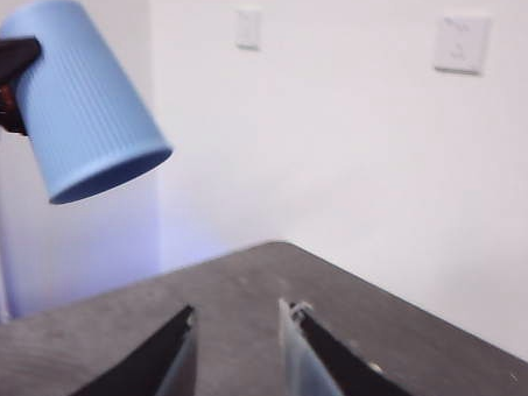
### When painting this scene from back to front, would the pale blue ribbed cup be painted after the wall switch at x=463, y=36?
yes

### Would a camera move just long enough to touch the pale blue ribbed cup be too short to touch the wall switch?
yes

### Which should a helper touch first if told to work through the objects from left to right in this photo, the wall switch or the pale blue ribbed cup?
the pale blue ribbed cup

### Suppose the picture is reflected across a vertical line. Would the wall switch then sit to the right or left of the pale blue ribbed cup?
left

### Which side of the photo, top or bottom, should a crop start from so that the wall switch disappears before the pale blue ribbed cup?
top

